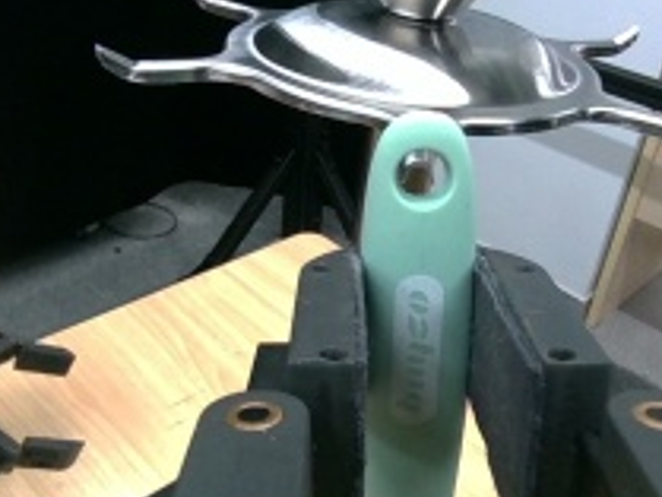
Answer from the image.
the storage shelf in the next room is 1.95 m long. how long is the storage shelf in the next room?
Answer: 1.95 m
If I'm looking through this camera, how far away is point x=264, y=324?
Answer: 69.4 cm
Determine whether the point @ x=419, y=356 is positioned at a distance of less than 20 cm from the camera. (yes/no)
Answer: Yes
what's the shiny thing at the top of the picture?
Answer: it's a round silver metal piece with curved, hook-like arms sticking out.
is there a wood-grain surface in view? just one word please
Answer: yes
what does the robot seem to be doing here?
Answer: handling a kitchen utensil near a metal rack
